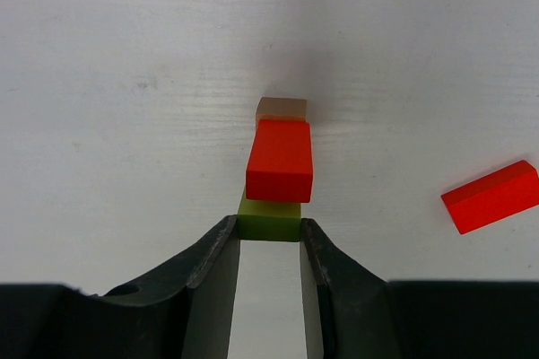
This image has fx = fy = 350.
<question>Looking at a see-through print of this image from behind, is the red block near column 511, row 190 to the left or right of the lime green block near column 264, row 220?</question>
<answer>left</answer>
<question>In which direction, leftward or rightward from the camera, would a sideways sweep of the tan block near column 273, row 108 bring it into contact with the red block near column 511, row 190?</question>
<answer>rightward</answer>
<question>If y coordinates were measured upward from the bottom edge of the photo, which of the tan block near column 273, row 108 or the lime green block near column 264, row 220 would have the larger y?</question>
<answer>the tan block</answer>
